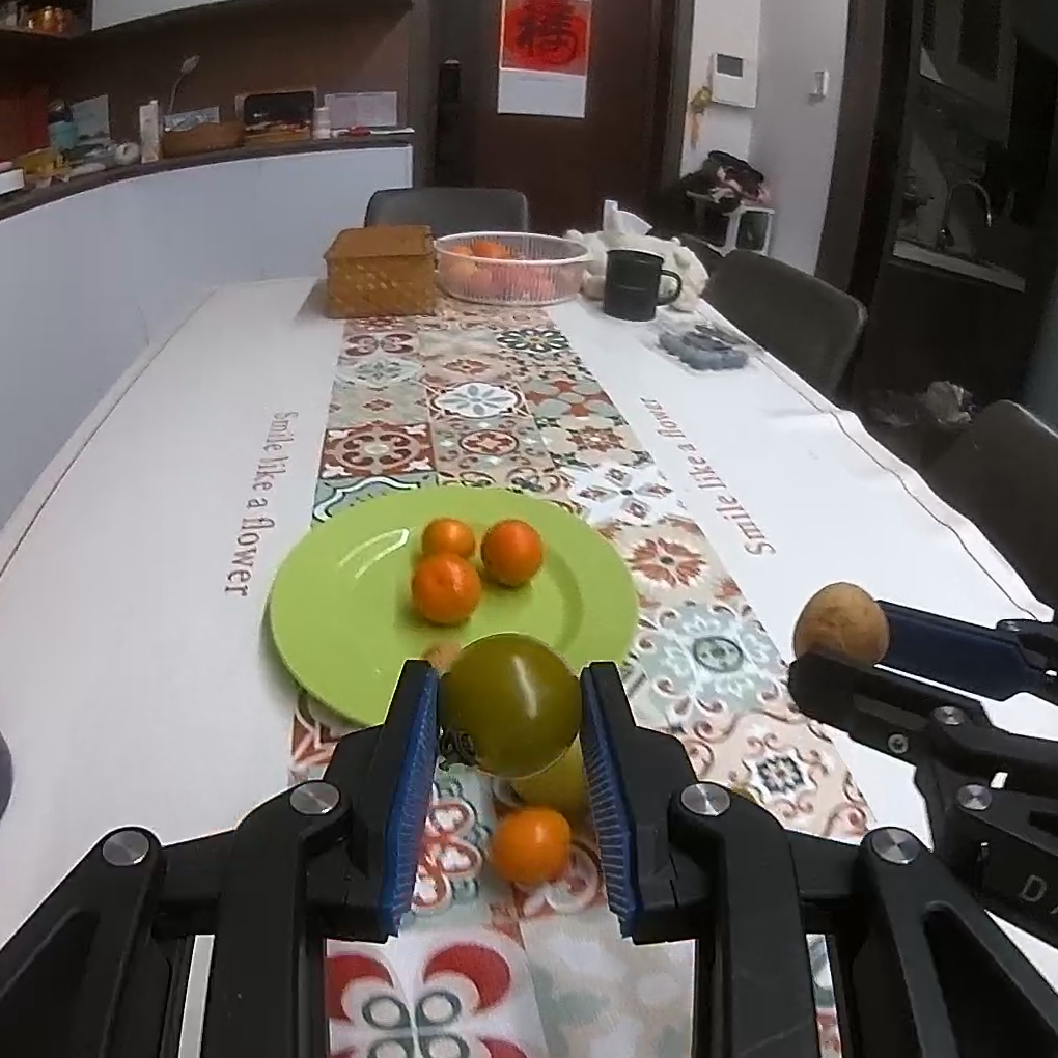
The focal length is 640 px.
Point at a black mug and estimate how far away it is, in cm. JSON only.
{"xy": [633, 279], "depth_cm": 89.8}
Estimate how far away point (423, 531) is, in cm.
41.8
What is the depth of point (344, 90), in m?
1.74
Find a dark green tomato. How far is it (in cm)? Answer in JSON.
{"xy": [506, 691], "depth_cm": 10.8}
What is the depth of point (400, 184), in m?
1.74
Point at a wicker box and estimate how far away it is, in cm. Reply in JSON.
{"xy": [380, 270], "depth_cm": 85.0}
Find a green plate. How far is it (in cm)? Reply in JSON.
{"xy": [345, 625], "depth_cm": 37.4}
